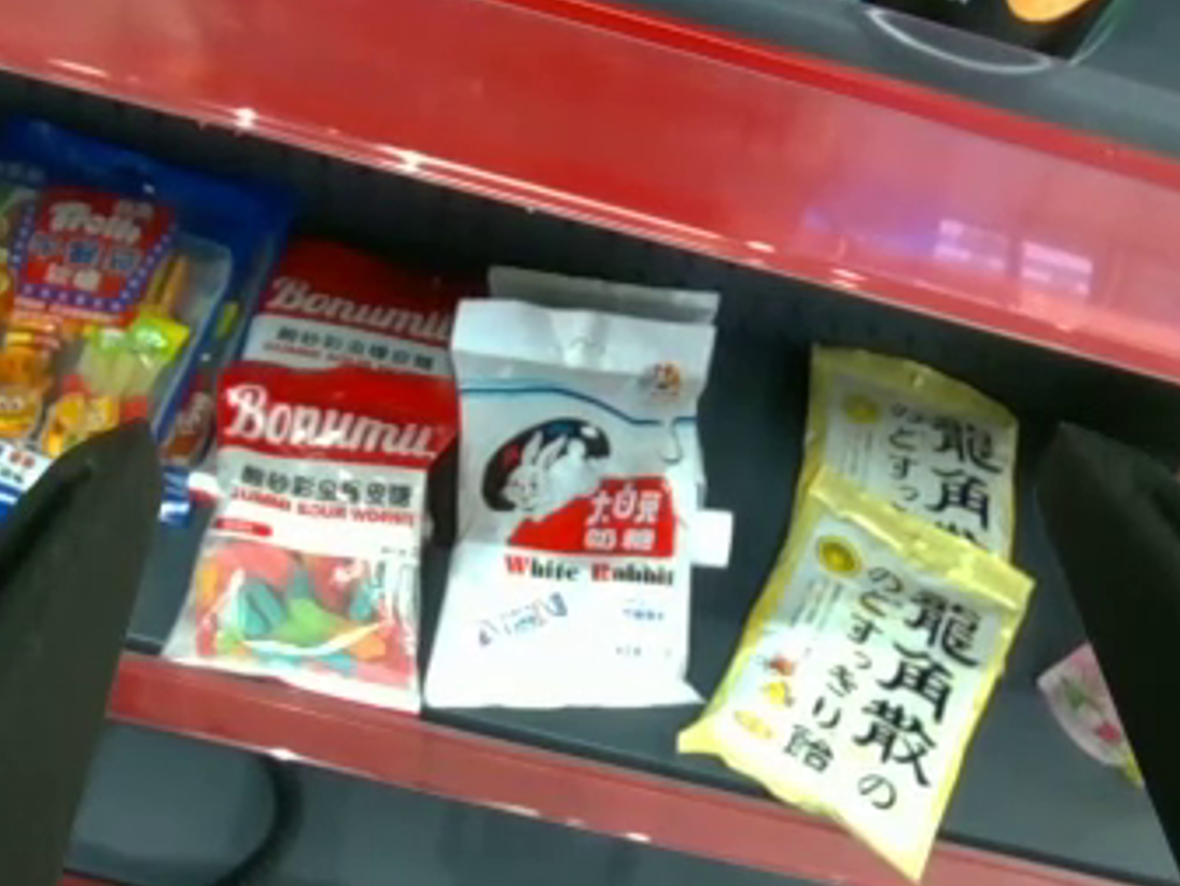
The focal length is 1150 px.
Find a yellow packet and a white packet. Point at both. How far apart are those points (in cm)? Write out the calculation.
Yellow packet: at (866, 670), depth ≈ 60.5 cm
White packet: at (561, 635), depth ≈ 58.3 cm
Gap across the image ≈ 16.3 cm
Depth gap = 60.5 − 58.3 = 2.2 cm
Total distance = √(gap across the image² + depth gap²) = √(16.3² + 2.2²) = 16.4 cm
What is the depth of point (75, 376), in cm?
59.7
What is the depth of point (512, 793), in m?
0.599
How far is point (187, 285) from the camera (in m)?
0.635
